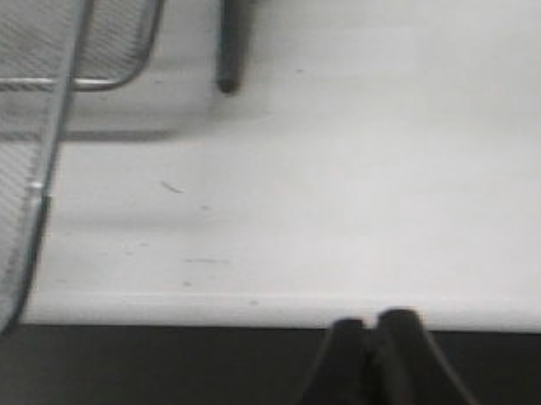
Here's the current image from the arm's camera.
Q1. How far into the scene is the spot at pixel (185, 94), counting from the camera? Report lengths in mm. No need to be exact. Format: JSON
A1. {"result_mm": 435}

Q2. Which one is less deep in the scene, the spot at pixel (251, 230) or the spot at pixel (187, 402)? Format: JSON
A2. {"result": "spot at pixel (251, 230)"}

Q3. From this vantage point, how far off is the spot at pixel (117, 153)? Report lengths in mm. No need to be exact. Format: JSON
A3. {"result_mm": 427}

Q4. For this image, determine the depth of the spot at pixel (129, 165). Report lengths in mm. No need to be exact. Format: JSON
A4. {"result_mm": 423}

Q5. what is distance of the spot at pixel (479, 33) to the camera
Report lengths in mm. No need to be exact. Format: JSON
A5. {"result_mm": 419}

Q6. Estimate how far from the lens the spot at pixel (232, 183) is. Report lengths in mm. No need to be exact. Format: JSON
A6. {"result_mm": 408}

